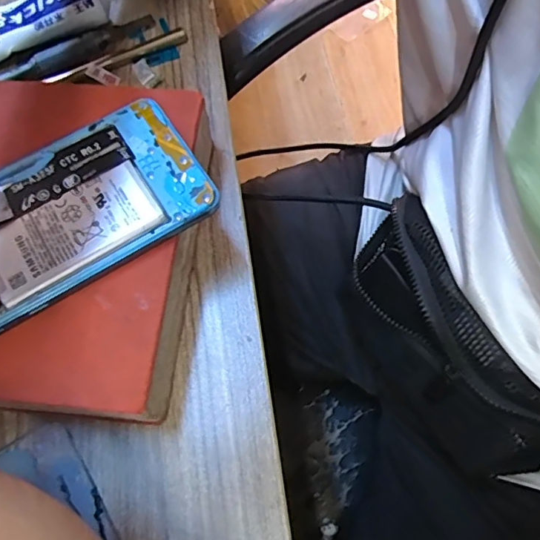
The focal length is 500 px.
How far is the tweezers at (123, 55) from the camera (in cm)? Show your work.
Edges: (45, 83), (184, 30)
Physical size across the view ~ 9.3 cm
Size in pixels = sqrt((184 - 45)**2 + (83 - 30)**2) = 149 px
Depth = focal length * physical size / size in pixels = 500 * 9.3 / 149 = 31.2 cm
